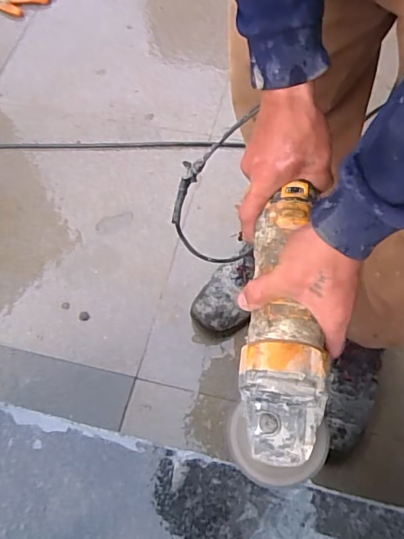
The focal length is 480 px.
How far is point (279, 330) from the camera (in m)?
0.381
